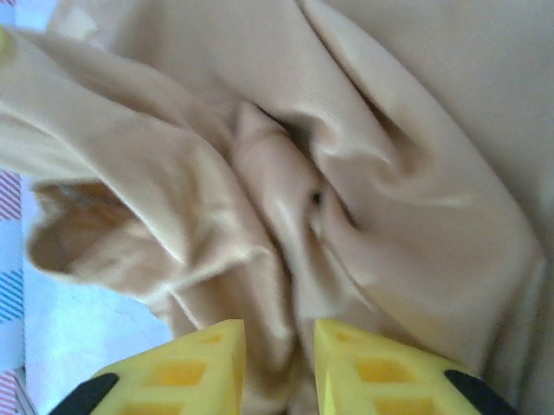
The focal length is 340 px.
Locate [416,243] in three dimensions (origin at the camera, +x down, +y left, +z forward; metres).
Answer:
(0.008, -0.034, 0.081)

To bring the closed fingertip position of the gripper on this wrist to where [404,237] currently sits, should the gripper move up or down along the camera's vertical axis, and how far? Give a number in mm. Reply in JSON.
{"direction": "up", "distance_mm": 28}

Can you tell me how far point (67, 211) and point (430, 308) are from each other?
130 millimetres

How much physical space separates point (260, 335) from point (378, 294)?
0.05 m

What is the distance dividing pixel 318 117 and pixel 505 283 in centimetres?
5.7

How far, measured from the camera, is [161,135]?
0.334ft

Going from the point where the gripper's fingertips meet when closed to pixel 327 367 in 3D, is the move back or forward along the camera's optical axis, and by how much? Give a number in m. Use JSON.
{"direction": "back", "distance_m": 0.021}

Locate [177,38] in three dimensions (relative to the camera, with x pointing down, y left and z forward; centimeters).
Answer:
(-7.8, 4.4, 15.5)

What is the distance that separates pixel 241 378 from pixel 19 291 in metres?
0.66

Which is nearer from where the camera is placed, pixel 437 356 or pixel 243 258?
pixel 437 356

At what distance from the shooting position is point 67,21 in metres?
0.34

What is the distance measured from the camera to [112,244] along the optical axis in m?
0.14

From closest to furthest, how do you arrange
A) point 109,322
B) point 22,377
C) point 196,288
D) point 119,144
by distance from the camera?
1. point 119,144
2. point 196,288
3. point 109,322
4. point 22,377

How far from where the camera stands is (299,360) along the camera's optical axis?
12.1 centimetres

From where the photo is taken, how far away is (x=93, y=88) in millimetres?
106

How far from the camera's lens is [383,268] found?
8.1cm

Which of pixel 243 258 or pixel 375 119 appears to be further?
pixel 243 258

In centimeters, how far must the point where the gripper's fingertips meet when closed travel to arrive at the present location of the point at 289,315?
2.2

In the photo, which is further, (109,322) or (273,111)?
(109,322)

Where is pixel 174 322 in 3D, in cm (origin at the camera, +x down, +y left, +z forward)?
(4.3, 3.7, 12.8)

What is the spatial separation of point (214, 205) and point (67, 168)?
4.5cm

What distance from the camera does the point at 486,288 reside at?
0.07m

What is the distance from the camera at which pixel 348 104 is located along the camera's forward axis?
0.263 feet

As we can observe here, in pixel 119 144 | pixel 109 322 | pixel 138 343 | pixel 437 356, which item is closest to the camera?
pixel 437 356

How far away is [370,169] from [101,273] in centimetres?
11.1

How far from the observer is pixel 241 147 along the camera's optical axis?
0.361 feet

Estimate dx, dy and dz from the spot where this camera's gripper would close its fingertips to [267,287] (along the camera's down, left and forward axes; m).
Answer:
(-0.009, 0.003, 0.021)
